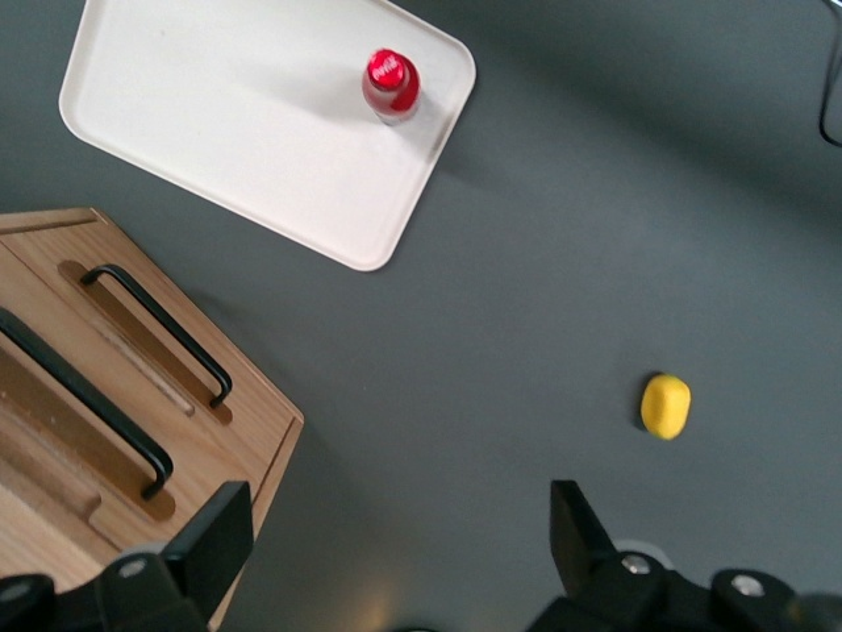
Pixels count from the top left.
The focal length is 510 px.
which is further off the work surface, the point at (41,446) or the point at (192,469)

It's the point at (41,446).

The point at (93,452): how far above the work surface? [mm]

It's 279mm up.

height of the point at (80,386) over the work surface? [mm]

It's 266mm up.

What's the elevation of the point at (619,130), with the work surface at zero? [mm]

It's 0mm up.

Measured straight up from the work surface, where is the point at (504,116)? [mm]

It's 0mm up.

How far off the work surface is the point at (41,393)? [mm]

It's 270mm up.

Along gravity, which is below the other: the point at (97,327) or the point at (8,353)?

It's the point at (97,327).

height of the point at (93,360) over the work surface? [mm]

It's 201mm up.

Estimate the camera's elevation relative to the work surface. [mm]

The camera is at 590mm.

